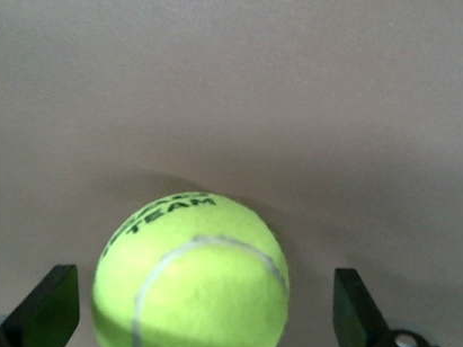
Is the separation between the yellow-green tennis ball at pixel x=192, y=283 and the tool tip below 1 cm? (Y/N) N.
